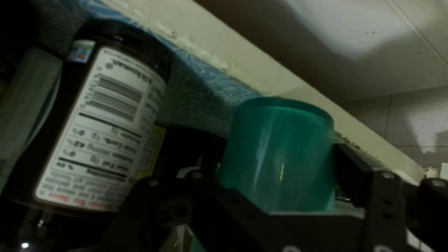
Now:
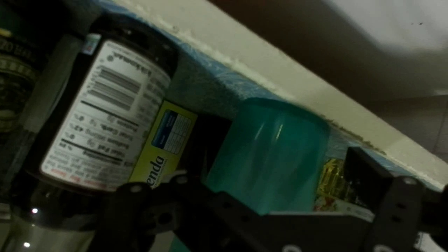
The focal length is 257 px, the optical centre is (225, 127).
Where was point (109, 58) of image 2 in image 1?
[108, 65]
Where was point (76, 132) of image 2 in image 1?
[77, 148]
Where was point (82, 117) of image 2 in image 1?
[82, 131]
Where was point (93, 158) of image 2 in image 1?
[98, 176]
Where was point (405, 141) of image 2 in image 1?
[372, 134]
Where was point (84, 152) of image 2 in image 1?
[87, 171]
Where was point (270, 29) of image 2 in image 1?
hidden
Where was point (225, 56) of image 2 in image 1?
[222, 61]
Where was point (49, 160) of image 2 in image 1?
[45, 184]
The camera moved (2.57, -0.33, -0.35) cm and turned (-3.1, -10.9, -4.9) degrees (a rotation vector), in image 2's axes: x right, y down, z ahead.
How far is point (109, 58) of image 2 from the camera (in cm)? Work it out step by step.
In image 1: (108, 65)
Lens distortion: small
With the camera's turn undone = (108, 65) rotated by (3.1, 10.9, 4.9) degrees = (167, 47)
Parallax in x = 167 − 109 = 58 px
Pixels from centre = 167 − 225 = -58 px
Depth = (focal length × move right − pixels from centre × move ahead) / parallax = (257 × 2.57 − (-58) × (-0.35)) / 58 = (660.49 − 20.3) / 58 = 640.19 / 58 = 11.0 cm
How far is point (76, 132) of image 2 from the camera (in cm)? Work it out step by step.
In image 1: (77, 148)
Lens distortion: small
With the camera's turn undone = (77, 148) rotated by (3.1, 10.9, 4.9) degrees = (136, 123)
Parallax in x = 136 − 76 = 60 px
Pixels from centre = 136 − 225 = -89 px
Depth = (focal length × move right − pixels from centre × move ahead) / parallax = (257 × 2.57 − (-89) × (-0.35)) / 60 = (660.49 − 31.15) / 60 = 629.34 / 60 = 10.5 cm
